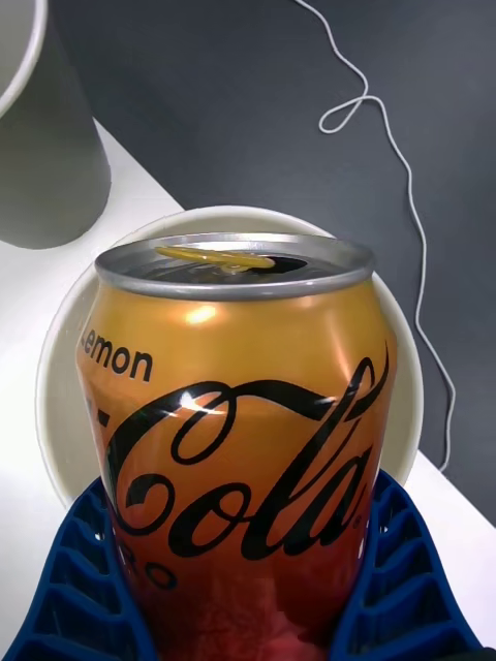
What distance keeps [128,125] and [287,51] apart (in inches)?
18.24

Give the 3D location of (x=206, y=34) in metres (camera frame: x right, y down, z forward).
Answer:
(-0.096, -0.762, 1.020)

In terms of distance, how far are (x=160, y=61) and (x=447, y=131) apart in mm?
764

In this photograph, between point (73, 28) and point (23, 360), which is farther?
point (73, 28)

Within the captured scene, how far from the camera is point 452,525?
45.9cm

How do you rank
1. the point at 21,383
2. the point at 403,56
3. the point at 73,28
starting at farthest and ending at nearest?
1. the point at 403,56
2. the point at 73,28
3. the point at 21,383

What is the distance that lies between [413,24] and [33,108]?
129.0 centimetres

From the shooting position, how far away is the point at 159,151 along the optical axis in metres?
0.953

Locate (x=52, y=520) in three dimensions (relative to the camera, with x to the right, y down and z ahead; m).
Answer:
(-0.208, 0.202, 0.436)

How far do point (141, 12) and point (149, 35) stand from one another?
0.068 metres

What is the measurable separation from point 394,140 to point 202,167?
50.6cm

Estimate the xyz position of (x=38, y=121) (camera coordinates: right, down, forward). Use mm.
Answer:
(-134, -139, 263)

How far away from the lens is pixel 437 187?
1.032m

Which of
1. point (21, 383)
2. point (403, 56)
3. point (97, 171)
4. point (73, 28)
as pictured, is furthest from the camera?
point (403, 56)

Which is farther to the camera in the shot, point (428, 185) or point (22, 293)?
point (428, 185)

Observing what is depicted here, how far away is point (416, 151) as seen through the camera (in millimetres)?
1041

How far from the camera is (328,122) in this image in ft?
3.362

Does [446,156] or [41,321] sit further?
[446,156]

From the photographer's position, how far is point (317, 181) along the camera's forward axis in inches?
39.00

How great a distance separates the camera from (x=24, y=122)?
0.250 metres

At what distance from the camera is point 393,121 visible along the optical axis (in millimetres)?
1046

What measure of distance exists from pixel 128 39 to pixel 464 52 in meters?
0.921

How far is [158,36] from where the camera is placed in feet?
3.293
